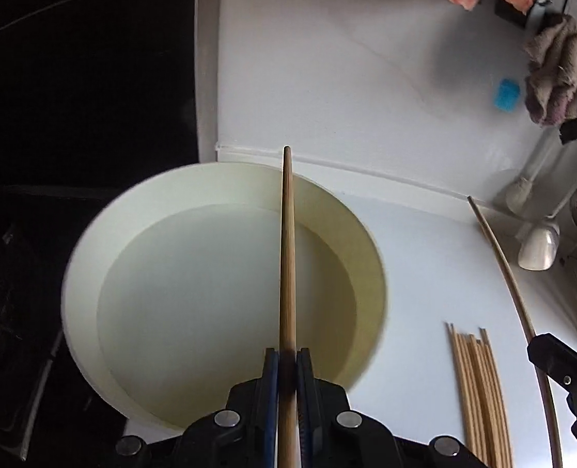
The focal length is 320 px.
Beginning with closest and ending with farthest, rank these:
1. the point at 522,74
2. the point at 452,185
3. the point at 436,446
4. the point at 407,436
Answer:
the point at 436,446 < the point at 407,436 < the point at 522,74 < the point at 452,185

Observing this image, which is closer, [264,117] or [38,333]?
[38,333]

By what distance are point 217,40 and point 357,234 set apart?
0.28 meters

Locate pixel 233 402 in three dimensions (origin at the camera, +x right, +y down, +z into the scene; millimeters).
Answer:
(-16, 49, 82)

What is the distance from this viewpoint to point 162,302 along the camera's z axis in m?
0.28

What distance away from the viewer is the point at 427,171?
1.426 ft

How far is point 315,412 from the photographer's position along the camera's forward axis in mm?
76

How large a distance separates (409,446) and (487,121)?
43.8cm

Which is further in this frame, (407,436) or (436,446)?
(407,436)

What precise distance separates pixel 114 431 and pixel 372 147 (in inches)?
17.78

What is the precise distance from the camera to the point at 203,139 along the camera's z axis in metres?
0.37

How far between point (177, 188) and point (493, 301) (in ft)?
1.41

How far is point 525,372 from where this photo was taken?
292 mm

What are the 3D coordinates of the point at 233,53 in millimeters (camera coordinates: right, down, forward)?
(-66, -226, 345)

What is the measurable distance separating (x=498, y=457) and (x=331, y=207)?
0.33 meters

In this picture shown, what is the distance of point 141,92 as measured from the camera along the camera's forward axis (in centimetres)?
30.1

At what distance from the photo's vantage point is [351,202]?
452 millimetres

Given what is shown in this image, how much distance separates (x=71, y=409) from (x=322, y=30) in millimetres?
477

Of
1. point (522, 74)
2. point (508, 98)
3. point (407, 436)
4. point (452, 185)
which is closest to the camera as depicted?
point (407, 436)

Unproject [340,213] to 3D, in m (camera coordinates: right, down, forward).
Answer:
(0.053, -0.021, 0.327)

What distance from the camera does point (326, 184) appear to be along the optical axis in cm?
46.0

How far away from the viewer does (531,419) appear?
0.25 m
